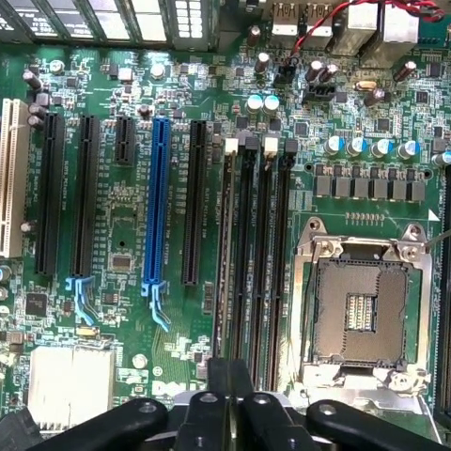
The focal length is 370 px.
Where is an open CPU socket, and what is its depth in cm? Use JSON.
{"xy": [362, 311], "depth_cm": 20.6}
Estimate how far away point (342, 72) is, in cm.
21.0
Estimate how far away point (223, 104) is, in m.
0.211
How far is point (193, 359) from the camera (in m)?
0.209
